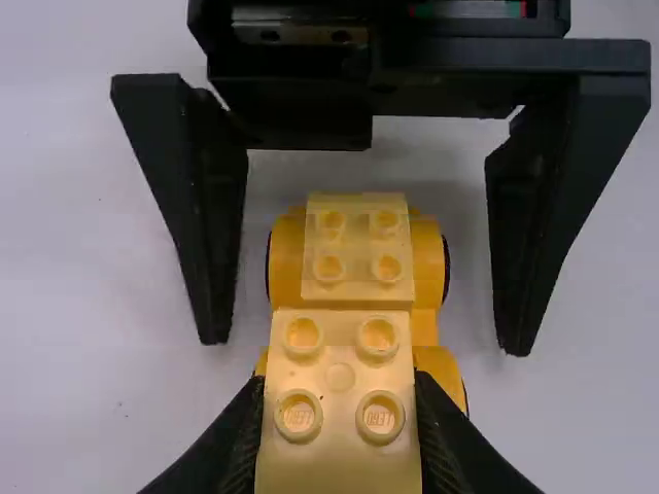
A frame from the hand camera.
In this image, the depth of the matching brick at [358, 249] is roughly 11.6 cm.
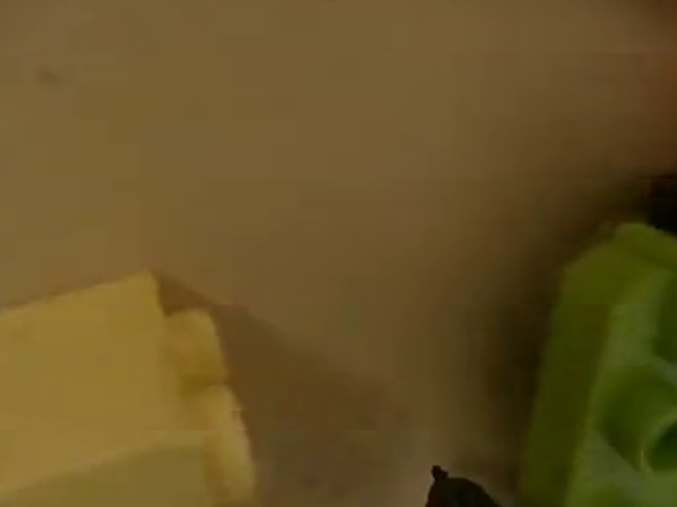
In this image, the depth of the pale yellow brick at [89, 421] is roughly 5.8 cm.
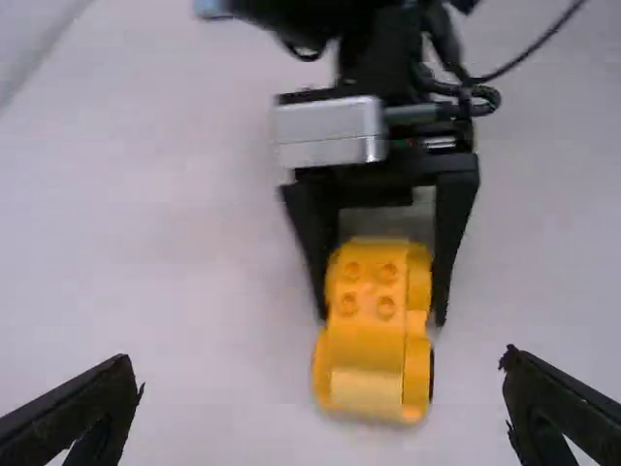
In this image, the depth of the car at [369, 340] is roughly 17.5 cm.
